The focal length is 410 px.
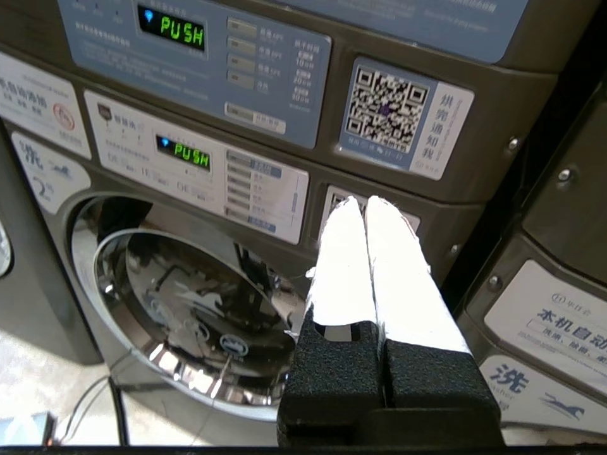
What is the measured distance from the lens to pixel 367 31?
0.304 m

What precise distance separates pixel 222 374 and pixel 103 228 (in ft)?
1.174

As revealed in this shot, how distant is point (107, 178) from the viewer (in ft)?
1.831

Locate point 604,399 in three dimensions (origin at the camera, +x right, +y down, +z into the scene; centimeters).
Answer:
(30.2, 17.3, 39.0)

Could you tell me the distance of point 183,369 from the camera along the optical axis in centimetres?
86.5

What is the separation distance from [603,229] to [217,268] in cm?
47.4

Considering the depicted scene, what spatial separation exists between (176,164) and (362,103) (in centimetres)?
23.9

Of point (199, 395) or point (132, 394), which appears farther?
point (132, 394)

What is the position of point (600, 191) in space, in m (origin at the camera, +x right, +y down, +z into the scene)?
(0.222, -0.027, 0.292)

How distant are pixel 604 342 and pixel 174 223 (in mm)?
509

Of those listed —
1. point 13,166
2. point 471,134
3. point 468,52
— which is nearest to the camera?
point 468,52

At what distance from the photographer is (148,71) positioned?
0.408 metres

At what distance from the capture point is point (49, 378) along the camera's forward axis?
1.191 meters

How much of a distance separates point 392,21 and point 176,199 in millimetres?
341

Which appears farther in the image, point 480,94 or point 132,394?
point 132,394

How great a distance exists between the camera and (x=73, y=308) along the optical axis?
3.373 ft

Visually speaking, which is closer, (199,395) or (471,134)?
(471,134)

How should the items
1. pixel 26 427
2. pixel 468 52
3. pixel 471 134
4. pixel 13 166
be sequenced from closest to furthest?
pixel 468 52
pixel 471 134
pixel 13 166
pixel 26 427

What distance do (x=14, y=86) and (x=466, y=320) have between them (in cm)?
61.7

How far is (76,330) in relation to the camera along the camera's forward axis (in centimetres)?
109.6

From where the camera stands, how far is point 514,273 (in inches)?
15.01

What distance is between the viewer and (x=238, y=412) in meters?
0.870

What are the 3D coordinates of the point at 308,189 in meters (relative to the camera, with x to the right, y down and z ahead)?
(0.005, -0.040, 0.425)
